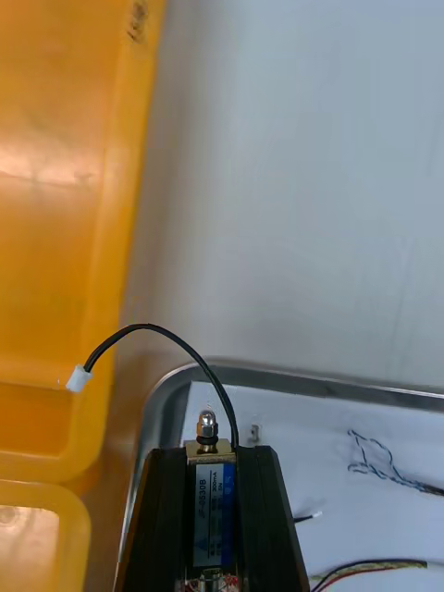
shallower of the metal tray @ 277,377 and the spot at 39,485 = spot at 39,485
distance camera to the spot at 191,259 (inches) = 10
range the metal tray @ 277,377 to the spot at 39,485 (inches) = 6
